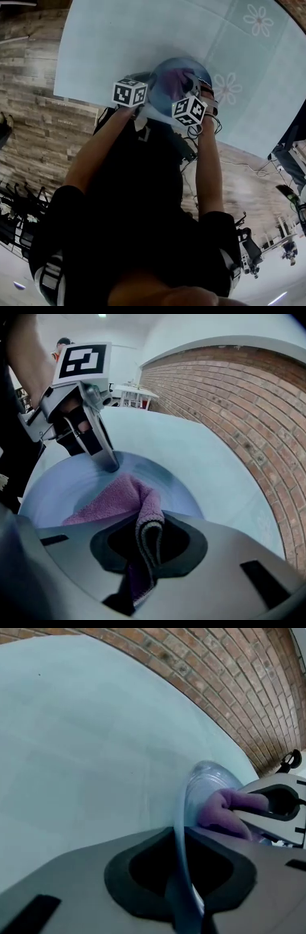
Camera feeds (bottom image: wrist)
The distance between the camera and the surface at x=269, y=672 comes out to 29.2 centimetres.
The scene depth at the surface at x=144, y=656 is 36.2 centimetres.
The distance between the lens and the surface at x=139, y=671 is 31.4 centimetres.
The vector from the surface at x=283, y=756 to the surface at x=269, y=672 has a length of 95.3 centimetres.
The surface at x=144, y=656 and the surface at x=154, y=722 sit about 44.2 centimetres from each other.
The camera sees the surface at x=157, y=746 at a depth of 17.6 centimetres.
